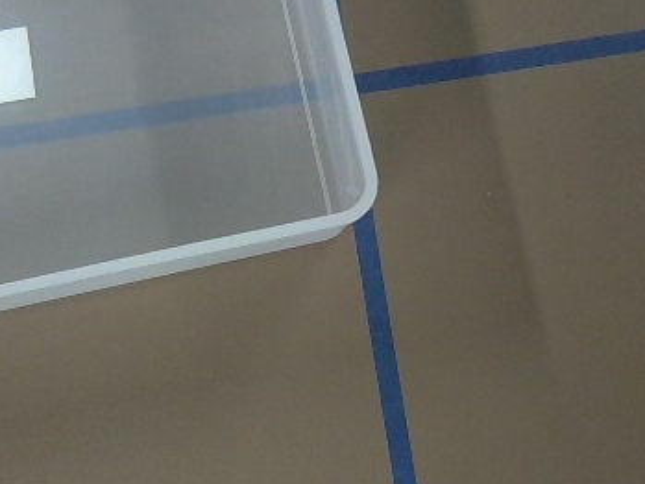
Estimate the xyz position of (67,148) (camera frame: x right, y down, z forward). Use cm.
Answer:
(-11.9, -4.4, 40.6)

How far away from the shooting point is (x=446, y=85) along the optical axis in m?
0.409

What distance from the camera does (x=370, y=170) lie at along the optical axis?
309 millimetres

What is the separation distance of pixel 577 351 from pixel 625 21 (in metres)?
0.160

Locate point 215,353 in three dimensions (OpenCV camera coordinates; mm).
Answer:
(-49, 51, 393)

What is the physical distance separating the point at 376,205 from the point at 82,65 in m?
0.154

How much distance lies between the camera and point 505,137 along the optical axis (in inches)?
15.95

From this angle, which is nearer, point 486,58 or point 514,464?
point 514,464

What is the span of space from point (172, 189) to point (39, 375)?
0.104 meters

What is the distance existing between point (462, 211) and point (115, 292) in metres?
0.165

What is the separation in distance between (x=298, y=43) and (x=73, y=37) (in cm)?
10.7

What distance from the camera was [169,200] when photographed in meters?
0.403

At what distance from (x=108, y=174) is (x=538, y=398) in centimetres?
22.4

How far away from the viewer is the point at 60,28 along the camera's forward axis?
0.412 metres

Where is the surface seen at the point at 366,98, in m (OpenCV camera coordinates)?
(0.021, -0.068, 0.410)

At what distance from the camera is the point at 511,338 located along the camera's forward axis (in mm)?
393

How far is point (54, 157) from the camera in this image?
15.95 inches

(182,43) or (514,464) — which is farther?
(182,43)

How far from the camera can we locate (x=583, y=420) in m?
0.387

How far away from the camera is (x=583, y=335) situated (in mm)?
392
